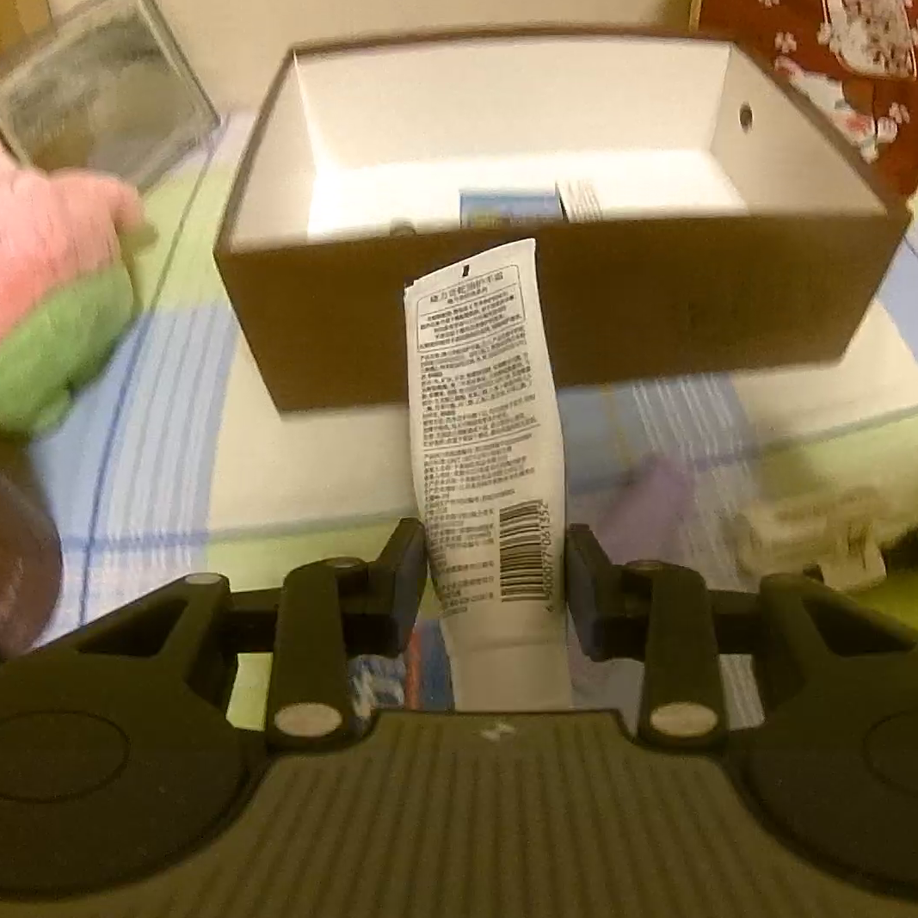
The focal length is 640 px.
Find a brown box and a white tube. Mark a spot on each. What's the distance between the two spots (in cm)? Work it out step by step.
Brown box: at (557, 304), depth ≈ 29.7 cm
White tube: at (484, 395), depth ≈ 16.5 cm
Gap across the image ≈ 5.0 cm
Depth gap = 29.7 − 16.5 = 13.2 cm
Distance = √(gap across the image² + depth gap²) = √(5.0² + 13.2²) = 14.1 cm
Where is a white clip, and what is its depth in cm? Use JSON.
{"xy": [807, 537], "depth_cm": 25.8}
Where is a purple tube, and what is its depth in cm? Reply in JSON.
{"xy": [656, 494], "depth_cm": 28.9}
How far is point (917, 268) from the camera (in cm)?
42.8
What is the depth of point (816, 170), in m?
0.358
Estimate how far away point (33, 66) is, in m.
0.357
